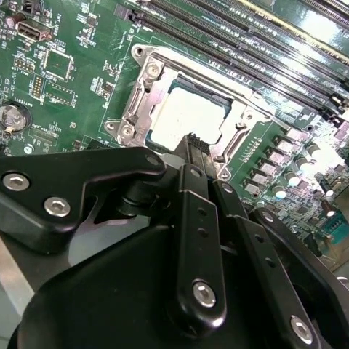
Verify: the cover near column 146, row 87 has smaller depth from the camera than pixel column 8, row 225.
nope
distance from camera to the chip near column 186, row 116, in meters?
0.190 m
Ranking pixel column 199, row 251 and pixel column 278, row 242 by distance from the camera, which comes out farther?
pixel column 278, row 242
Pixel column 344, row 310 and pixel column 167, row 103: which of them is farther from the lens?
pixel column 167, row 103
